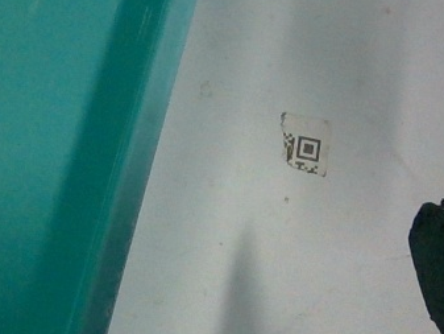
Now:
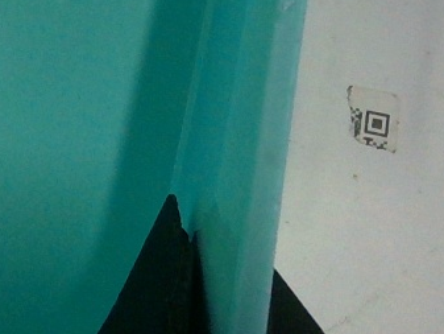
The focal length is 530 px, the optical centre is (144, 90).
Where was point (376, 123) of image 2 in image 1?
[307, 148]
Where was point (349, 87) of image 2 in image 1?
[283, 114]
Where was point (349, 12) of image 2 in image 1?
[285, 41]
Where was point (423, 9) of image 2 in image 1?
[356, 39]
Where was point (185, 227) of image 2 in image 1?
on the gripper
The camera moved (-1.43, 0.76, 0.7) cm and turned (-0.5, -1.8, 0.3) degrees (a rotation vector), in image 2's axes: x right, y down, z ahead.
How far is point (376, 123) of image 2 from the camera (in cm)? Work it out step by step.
Match in image 1: (307, 148)
Lens distortion: small
With the camera's turn undone = (307, 148) rotated by (0.5, 1.8, -0.3) degrees = (326, 143)
Shift in x = 326 - 376 = -50 px
Pixels from centre = 326 - 144 = 182 px
Depth = (focal length × move right - pixels from centre × move ahead) / shift = (530 × (-1.43) - 182 × 0.7) / (-50) = (-757.9 - 127.4) / (-50) = -885.3 / (-50) = 17.7 cm
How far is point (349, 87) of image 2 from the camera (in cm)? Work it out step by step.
Match in image 1: (283, 114)
Lens distortion: small
With the camera's turn undone = (283, 114) rotated by (0.5, 1.8, -0.3) degrees = (301, 109)
Shift in x = 301 - 349 = -48 px
Pixels from centre = 301 - 144 = 157 px
Depth = (focal length × move right - pixels from centre × move ahead) / shift = (530 × (-1.43) - 157 × 0.7) / (-48) = (-757.9 - 109.9) / (-48) = -867.8 / (-48) = 18.1 cm
